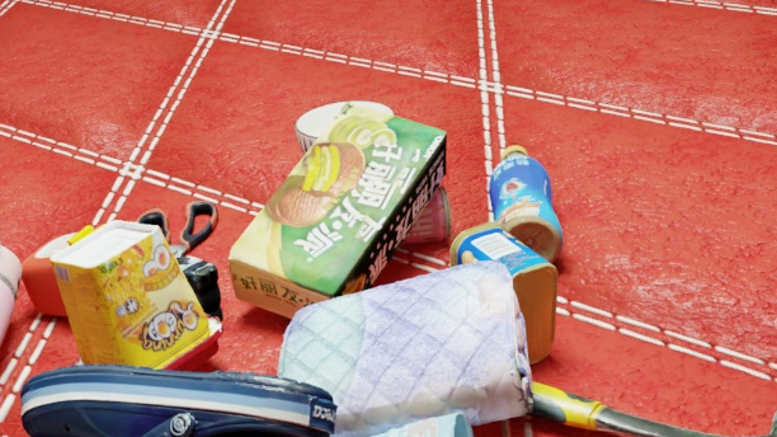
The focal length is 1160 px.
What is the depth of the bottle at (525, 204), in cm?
119.1
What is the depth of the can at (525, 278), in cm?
99.1
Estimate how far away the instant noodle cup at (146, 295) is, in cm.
100.1
